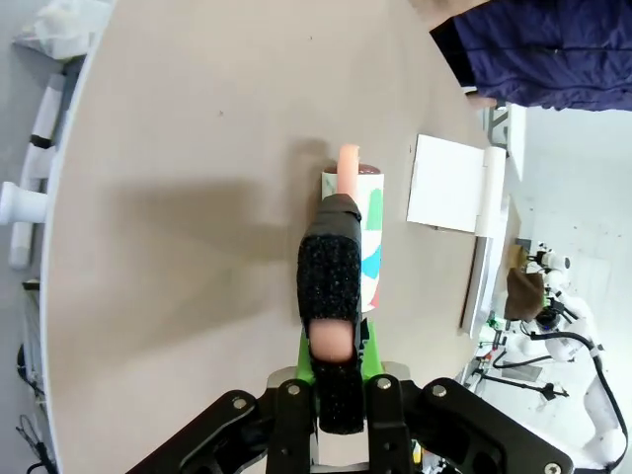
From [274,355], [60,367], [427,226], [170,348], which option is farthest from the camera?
[427,226]

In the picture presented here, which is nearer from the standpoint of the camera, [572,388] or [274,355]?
[274,355]

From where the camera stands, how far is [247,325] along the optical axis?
0.720ft

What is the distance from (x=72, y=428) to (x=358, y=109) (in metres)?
0.298

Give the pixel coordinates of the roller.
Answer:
[367,242]

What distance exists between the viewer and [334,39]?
0.776 feet

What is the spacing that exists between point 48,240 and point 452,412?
6.26 inches

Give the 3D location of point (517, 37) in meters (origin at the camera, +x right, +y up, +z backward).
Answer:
(0.328, 0.368, -0.455)

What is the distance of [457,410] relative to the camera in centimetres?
8.9

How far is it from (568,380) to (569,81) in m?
3.399

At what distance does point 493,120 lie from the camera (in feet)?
4.240

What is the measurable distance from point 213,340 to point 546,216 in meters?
3.710

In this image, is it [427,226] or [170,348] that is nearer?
[170,348]

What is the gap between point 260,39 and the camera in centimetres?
18.3

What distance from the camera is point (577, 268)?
286.4 cm

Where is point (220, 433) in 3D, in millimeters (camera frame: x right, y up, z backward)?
(-28, -48, -85)

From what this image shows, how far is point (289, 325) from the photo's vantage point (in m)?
0.255

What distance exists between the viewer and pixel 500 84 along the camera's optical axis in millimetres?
570
